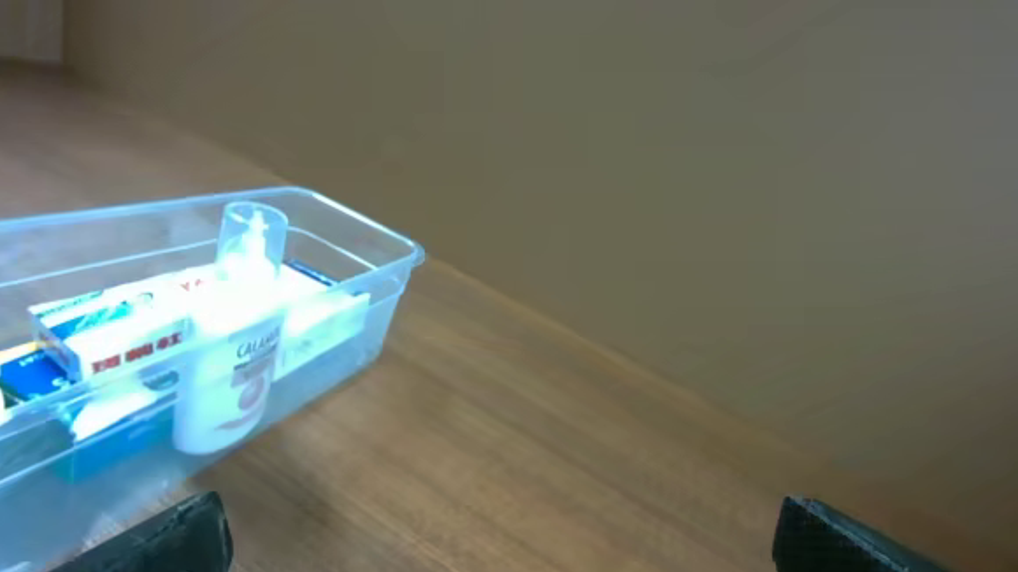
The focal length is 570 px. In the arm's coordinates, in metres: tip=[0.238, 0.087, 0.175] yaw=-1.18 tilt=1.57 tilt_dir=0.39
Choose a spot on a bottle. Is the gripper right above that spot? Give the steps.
Bottle: pixel (236, 307)
Spot straight below the gripper: below the picture
Error right in the picture ~ -0.121 m
Error up in the picture ~ 0.196 m
Picture right, in the arm's axes = (cos(yaw), sin(yaw)) = (cos(-1.18), sin(-1.18)) = (0.381, -0.925)
Picture up, in the arm's axes = (-sin(yaw), cos(yaw)) = (0.925, 0.381)
Move = error right * picture right + error up * picture up = -0.121 * (0.381, -0.925) + 0.196 * (0.925, 0.381) = (0.135, 0.187) m
Target = tip + move = (0.238, 0.087) + (0.135, 0.187) = (0.373, 0.274) m
Length of the move = sqrt(0.135**2 + 0.187**2) = 0.231 m
Lined up (within 0.02 m)? 0.231 >= 0.02, so no
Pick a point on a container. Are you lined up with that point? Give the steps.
Container: pixel (57, 483)
Spot straight below the gripper: below the picture
Error right in the picture ~ -0.145 m
Error up in the picture ~ 0.105 m
Picture right, in the arm's axes = (cos(yaw), sin(yaw)) = (cos(-1.18), sin(-1.18)) = (0.381, -0.925)
Picture up, in the arm's axes = (-sin(yaw), cos(yaw)) = (0.925, 0.381)
Move = error right * picture right + error up * picture up = -0.145 * (0.381, -0.925) + 0.105 * (0.925, 0.381) = (0.042, 0.174) m
Target = tip + move = (0.238, 0.087) + (0.042, 0.174) = (0.280, 0.261) m
Length of the move = sqrt(0.042**2 + 0.174**2) = 0.179 m
Lined up (within 0.02 m)? 0.179 >= 0.02, so no
